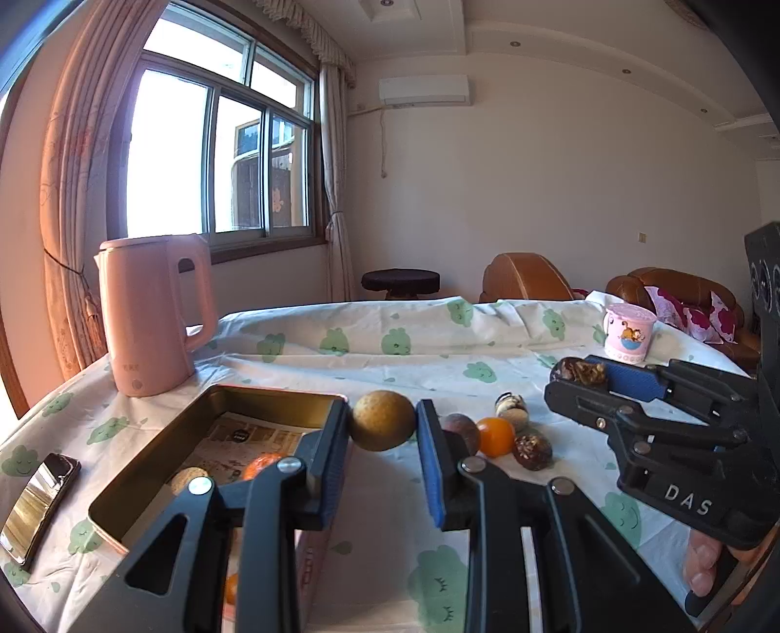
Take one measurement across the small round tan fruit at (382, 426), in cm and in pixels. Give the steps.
Physical span ≈ 2.4 cm
Edge pixels: (382, 390), (382, 450)
Apparent span = 450 − 390 = 60 px
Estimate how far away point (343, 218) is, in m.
2.33
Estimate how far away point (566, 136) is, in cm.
182.7
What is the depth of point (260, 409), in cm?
27.6
